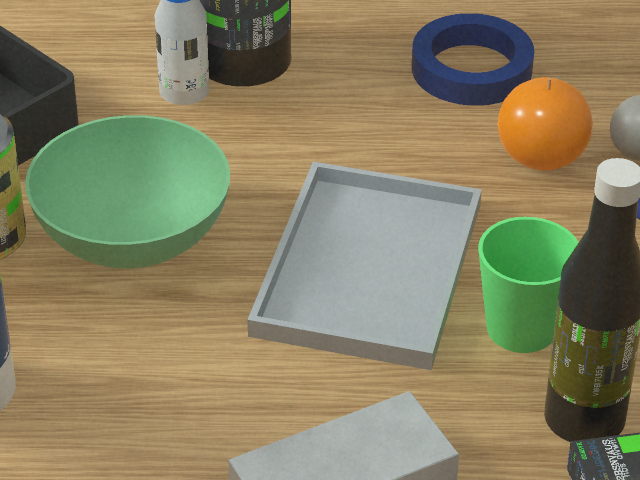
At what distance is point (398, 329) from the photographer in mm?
1436

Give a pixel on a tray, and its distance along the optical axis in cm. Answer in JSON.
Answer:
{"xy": [367, 265], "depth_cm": 149.1}

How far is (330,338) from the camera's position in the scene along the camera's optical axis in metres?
1.412

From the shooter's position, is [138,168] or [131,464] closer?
[131,464]

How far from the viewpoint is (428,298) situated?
146.2cm

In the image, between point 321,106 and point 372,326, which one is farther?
point 321,106

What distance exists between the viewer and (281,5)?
1641 millimetres

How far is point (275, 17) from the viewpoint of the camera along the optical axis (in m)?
1.642

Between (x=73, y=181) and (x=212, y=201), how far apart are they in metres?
0.120

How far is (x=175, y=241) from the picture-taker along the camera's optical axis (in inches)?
56.59

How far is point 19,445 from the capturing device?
134.7cm

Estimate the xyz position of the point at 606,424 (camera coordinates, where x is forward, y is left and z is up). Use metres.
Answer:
(1.338, -0.206, -0.133)

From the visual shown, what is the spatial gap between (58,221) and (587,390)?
0.461 metres

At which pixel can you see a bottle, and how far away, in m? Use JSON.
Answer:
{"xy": [598, 314], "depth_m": 1.265}

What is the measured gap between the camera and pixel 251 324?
142.3cm

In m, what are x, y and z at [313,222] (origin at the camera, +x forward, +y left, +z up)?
(1.531, 0.005, 0.014)

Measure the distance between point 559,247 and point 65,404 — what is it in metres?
0.390

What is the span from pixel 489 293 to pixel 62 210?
0.365 metres

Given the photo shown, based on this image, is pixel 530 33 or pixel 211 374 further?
pixel 530 33
